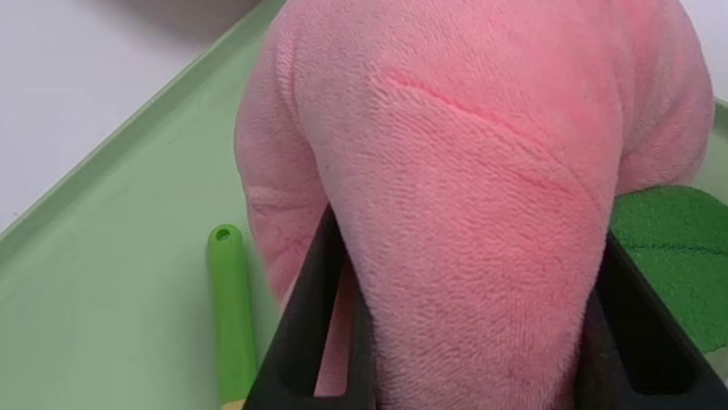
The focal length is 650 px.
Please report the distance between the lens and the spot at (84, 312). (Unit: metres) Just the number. 0.276
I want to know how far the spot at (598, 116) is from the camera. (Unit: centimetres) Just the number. 8.0
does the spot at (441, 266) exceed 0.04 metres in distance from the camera yes
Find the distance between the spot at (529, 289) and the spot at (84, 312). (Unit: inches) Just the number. 9.6
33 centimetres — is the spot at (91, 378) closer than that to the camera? yes
